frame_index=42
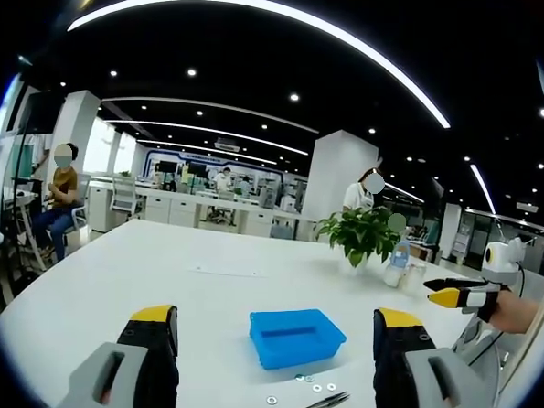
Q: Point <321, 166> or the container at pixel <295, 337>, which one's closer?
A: The container at pixel <295, 337>.
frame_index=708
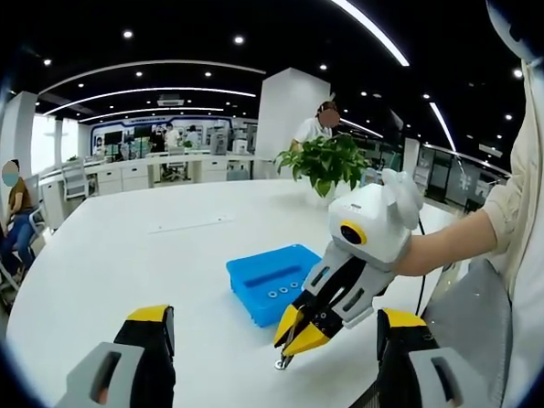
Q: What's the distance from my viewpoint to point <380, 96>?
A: 3.24 metres.
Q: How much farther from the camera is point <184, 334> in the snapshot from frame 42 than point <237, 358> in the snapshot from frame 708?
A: 0.09 metres.
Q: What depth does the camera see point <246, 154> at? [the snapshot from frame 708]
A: 3.36 metres.
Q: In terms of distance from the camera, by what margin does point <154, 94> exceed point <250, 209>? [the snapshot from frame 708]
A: 3.35 metres.
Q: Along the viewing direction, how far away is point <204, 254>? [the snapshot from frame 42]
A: 0.73 metres.
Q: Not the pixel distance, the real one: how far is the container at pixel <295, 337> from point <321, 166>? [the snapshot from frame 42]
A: 3.51 metres.
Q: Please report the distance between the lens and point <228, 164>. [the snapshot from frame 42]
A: 5.71 metres.
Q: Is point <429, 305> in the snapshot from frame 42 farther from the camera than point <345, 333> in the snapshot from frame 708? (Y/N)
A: Y.
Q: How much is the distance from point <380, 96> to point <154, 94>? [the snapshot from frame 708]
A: 5.77 metres.
